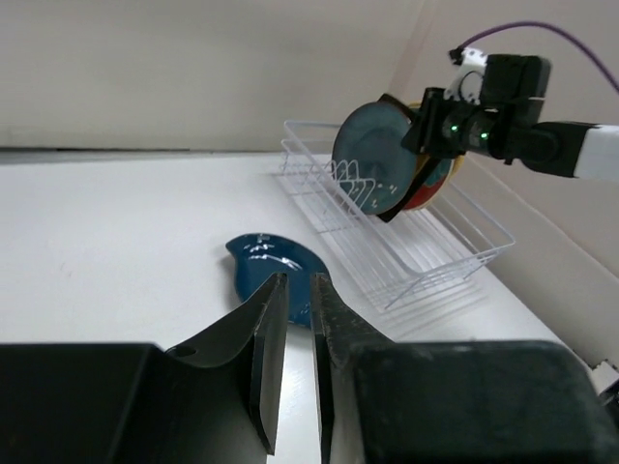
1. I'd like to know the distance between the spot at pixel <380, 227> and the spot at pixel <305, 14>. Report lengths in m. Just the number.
0.438
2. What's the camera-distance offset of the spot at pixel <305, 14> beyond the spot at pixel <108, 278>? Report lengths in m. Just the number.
0.228
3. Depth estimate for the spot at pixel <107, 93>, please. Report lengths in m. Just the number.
0.613
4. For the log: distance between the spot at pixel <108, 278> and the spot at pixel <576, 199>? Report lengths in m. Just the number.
0.806
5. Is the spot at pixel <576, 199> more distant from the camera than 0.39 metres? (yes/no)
Yes
